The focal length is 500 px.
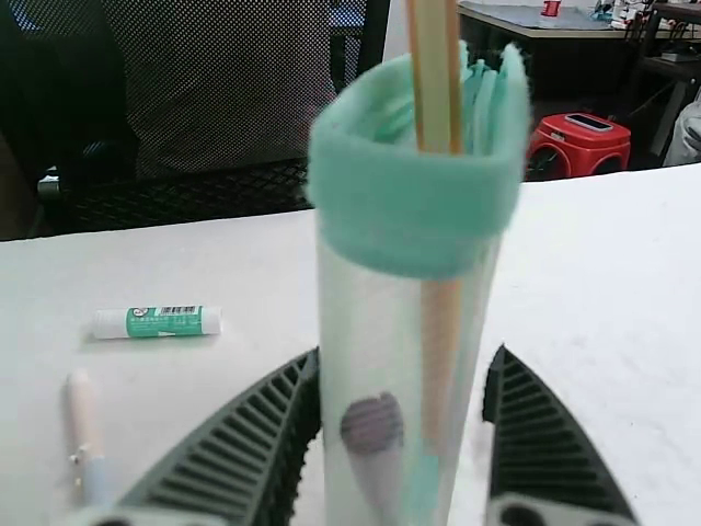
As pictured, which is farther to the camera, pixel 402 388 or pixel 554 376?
pixel 554 376

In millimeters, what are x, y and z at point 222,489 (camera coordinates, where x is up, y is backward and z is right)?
(-39, -85, -20)

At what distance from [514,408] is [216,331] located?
268mm

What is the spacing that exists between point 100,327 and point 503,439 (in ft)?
1.00

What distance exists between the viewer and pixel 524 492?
84 millimetres

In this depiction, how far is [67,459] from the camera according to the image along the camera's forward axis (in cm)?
26.6

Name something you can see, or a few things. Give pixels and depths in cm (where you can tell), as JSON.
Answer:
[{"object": "pen", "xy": [82, 422]}, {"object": "glue stick", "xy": [157, 322], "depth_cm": 33.2}, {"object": "wooden stick", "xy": [434, 78]}, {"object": "pouch", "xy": [399, 329]}]

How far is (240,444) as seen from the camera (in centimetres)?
9.4

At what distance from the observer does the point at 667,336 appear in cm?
38.7

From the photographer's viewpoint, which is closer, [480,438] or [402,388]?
[402,388]

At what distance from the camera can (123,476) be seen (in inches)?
10.09

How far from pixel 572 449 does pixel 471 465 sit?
21.2 cm

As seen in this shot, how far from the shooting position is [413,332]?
0.11m

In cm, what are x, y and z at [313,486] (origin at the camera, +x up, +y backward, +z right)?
(-12.2, -26.6, -1.4)

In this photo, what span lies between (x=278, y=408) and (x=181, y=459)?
0.02 m

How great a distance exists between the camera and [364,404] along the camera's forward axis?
11.7cm

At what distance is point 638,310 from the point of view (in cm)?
41.2
